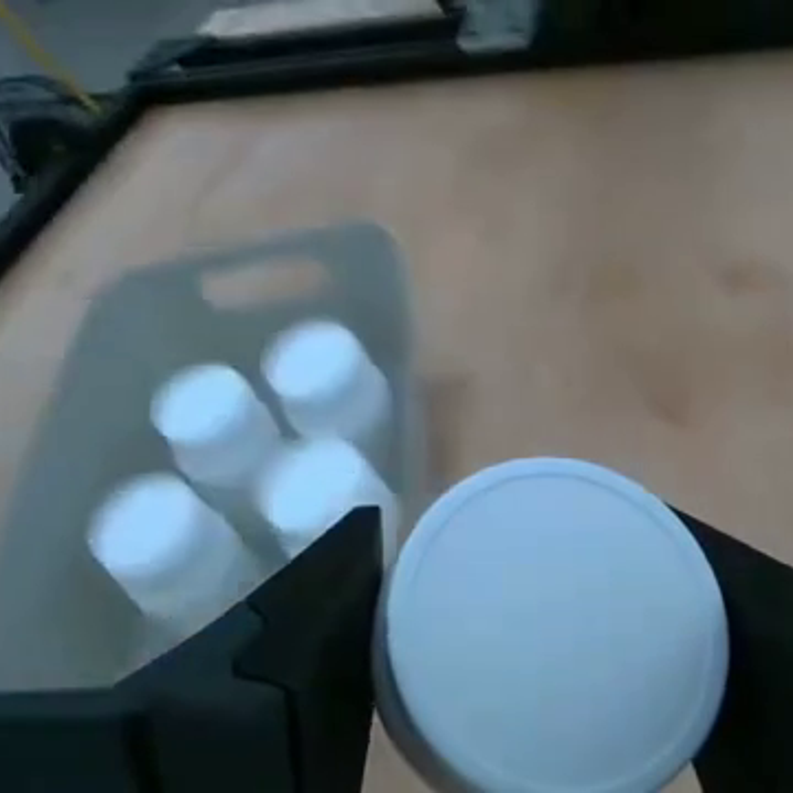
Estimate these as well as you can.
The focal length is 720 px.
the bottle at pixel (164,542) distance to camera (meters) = 0.221
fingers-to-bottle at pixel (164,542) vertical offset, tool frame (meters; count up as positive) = -0.060
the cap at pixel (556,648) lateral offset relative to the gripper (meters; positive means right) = +0.002
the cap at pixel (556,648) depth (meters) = 0.071
